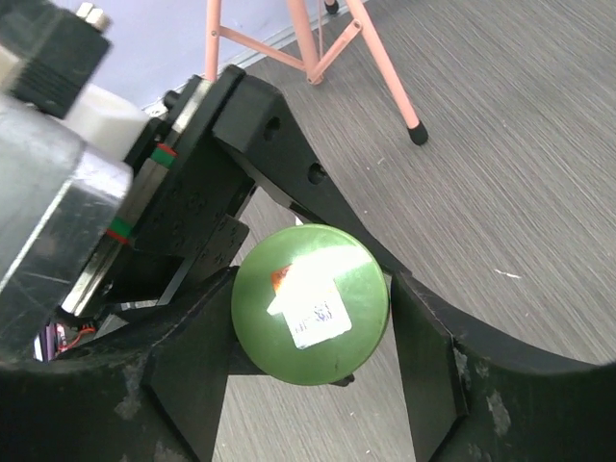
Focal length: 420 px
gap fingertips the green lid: 1.1 in
